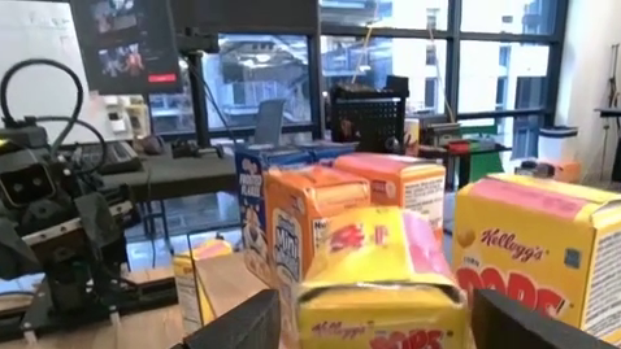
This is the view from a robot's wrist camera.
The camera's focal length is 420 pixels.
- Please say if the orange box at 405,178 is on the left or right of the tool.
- Right, no doubt.
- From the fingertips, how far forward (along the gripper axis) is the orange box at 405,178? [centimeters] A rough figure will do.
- Approximately 16 cm.
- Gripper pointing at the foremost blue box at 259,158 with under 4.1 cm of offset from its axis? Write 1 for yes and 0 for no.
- 0
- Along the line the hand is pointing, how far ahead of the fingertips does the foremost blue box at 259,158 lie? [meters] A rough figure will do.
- About 0.26 m along the axis.
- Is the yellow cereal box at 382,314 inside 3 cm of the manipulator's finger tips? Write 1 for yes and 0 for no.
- 1
